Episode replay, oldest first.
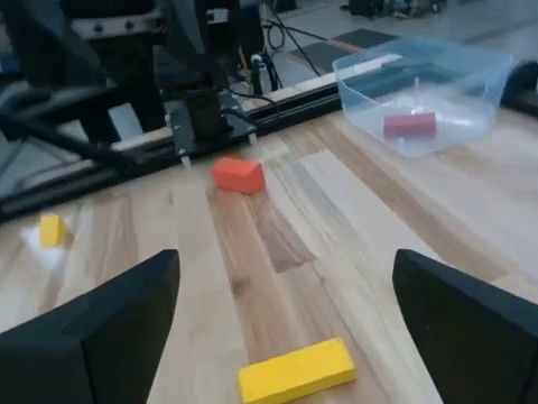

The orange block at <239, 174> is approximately 4 cm in width.
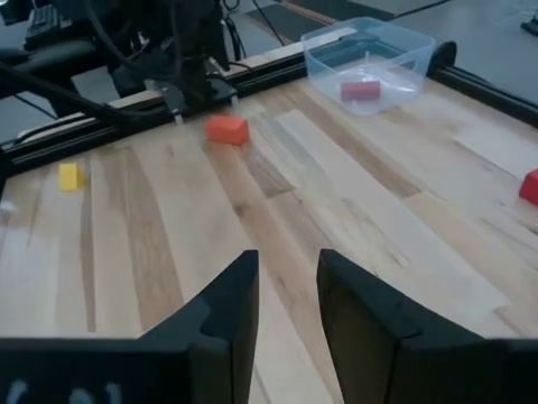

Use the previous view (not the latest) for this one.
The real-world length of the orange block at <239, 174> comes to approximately 7 cm.
